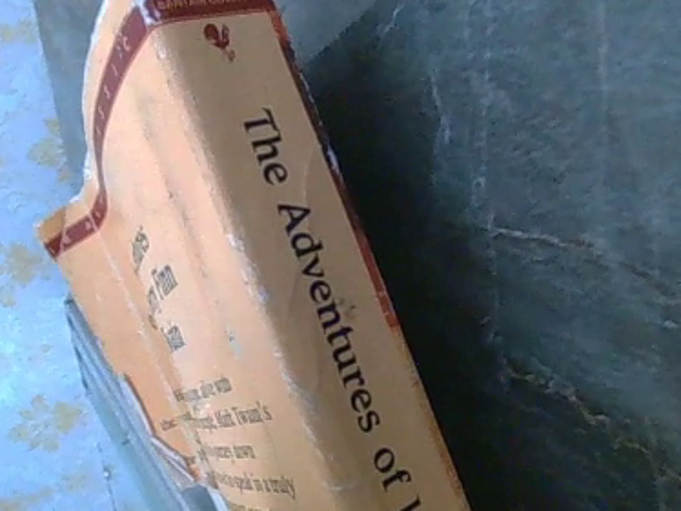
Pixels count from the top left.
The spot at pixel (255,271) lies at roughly 76 millimetres from the camera.
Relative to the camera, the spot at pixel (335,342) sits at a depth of 80 millimetres.
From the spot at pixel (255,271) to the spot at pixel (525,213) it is 36 millimetres.
